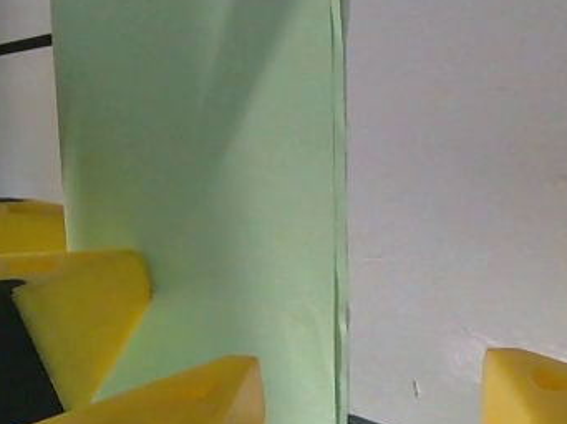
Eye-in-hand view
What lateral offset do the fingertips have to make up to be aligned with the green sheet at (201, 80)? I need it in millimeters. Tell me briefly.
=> Just about 41 mm to the left.
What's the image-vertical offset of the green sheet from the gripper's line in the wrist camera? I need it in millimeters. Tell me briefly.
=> About 13 mm up.
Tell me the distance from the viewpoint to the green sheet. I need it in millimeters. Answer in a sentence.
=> It's roughly 166 mm from the lens.
